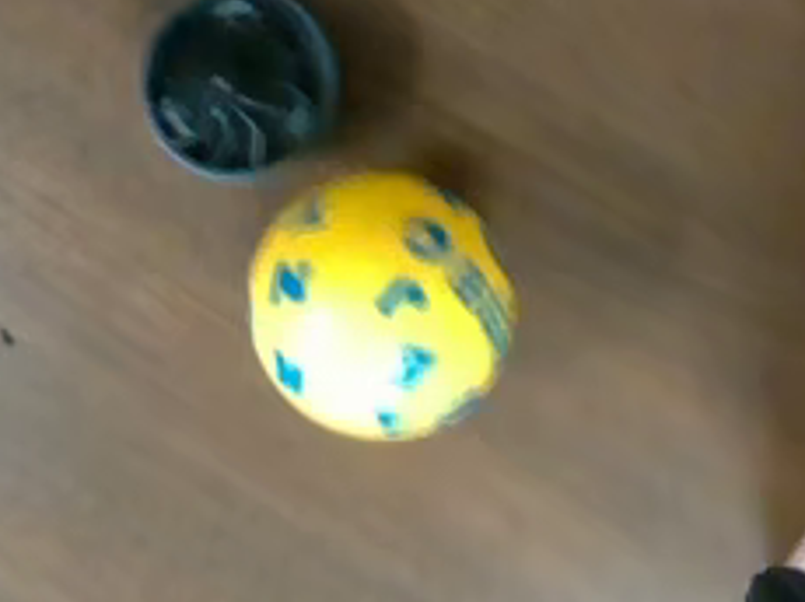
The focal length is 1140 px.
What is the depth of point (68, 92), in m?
0.331
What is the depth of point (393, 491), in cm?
32.9
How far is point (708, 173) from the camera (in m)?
0.306
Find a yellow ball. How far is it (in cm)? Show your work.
Pixel: (376, 281)
Edge pixels: (320, 189), (439, 426)
Size in the image = sqrt((439 - 320)^2 + (426 - 189)^2) = 265 px
True size: about 6.4 cm
Depth = focal length * true size / size in the image = 1140 * 6.4 / 265 = 27.5 cm
